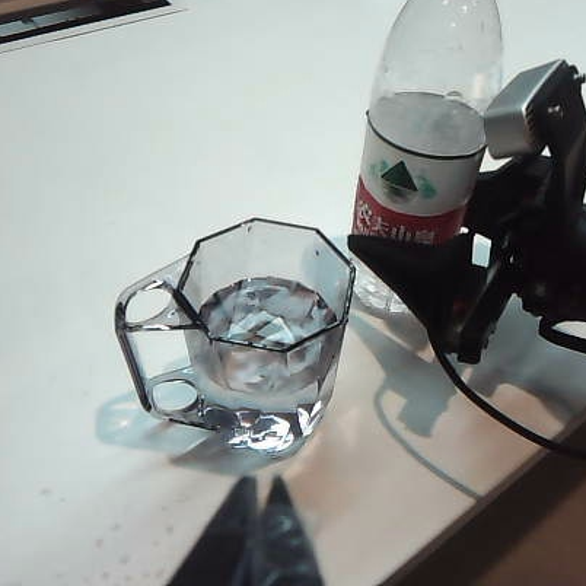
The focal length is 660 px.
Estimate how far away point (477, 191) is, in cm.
36.8
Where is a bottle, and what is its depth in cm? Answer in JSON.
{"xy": [438, 79], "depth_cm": 31.0}
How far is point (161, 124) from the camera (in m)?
0.544
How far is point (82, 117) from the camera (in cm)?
54.2
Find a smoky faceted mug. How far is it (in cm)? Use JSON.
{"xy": [212, 341], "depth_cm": 27.5}
